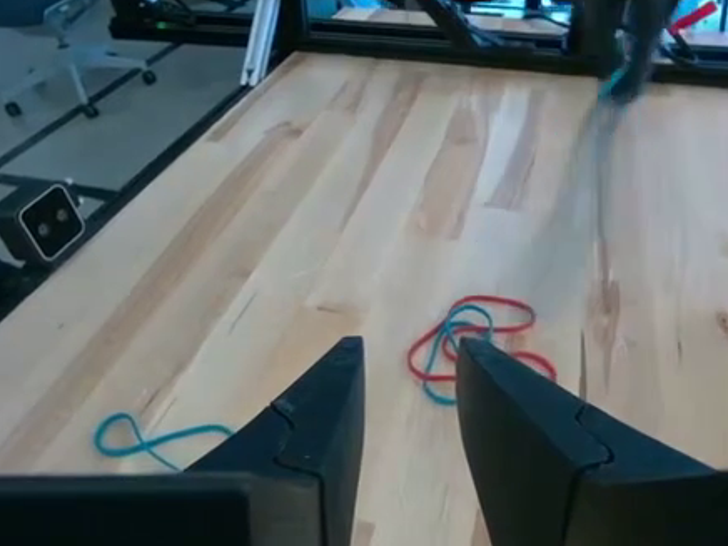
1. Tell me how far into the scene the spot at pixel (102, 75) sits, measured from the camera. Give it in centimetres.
294.9 centimetres.
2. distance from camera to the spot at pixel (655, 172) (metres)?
0.461 metres.
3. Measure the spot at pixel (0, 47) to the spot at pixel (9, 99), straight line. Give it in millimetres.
995 millimetres.
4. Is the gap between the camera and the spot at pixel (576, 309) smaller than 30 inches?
Yes.
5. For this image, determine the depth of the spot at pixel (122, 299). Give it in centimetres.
37.1 centimetres.
